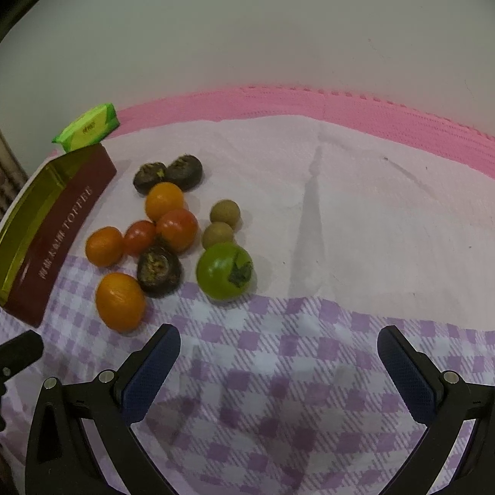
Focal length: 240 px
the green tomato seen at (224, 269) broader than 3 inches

no

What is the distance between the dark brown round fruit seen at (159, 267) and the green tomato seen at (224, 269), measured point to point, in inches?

2 inches

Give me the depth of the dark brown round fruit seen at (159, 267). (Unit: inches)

6 inches

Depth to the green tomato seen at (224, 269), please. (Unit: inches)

5 inches

